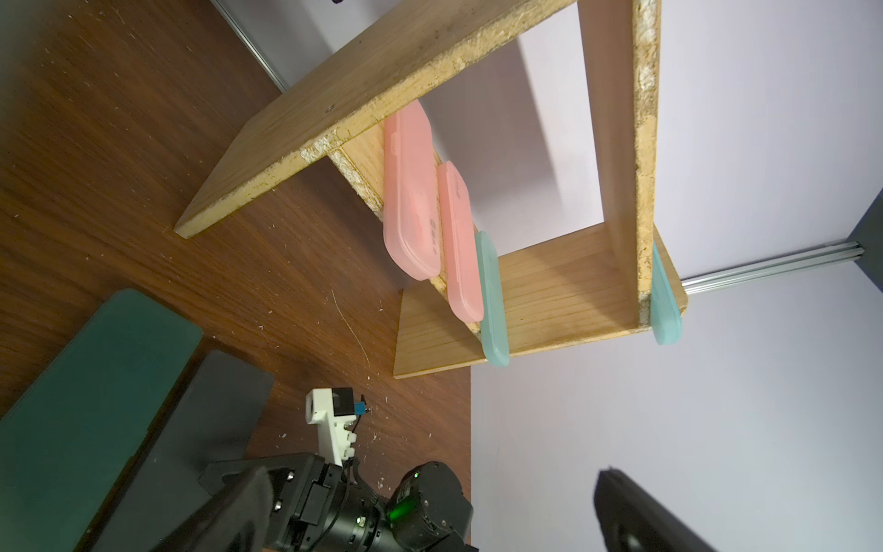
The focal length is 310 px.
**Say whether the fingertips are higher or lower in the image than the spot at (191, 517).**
higher

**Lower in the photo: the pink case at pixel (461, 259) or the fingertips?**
the fingertips

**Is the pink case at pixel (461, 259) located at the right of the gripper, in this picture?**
yes

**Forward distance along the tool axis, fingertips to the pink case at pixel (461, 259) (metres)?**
0.30

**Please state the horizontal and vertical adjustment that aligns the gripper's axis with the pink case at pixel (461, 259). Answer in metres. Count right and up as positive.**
[0.02, -0.04]

